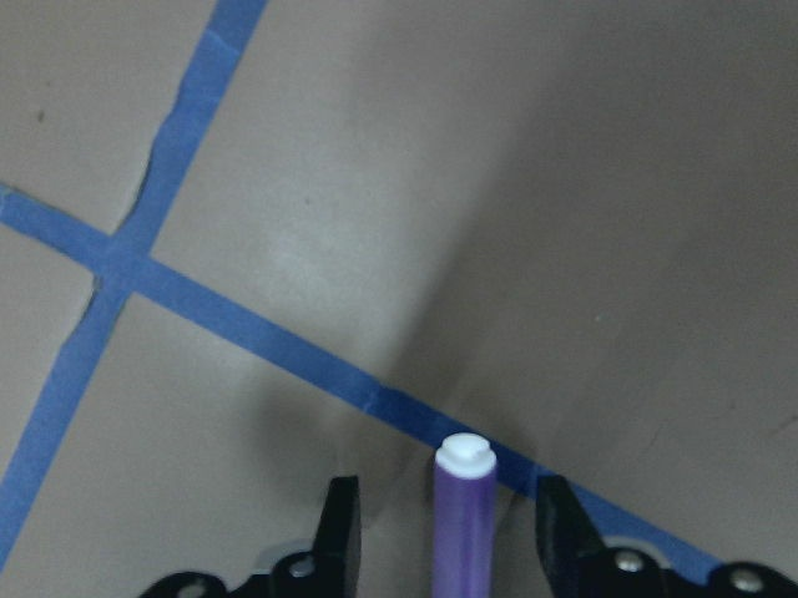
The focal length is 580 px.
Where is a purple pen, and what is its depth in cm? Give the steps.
Location: (464, 457)
Endpoints: (434, 514), (493, 516)
Span in the image = sqrt((493 - 434)^2 + (516 - 514)^2) = 59 px
Actual span ≈ 1.5 cm
Distance = focal length * actual span / span in the image = 580 * 1.5 / 59 = 14.7 cm
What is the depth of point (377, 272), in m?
0.144
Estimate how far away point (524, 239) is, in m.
0.142
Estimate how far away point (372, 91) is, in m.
0.134
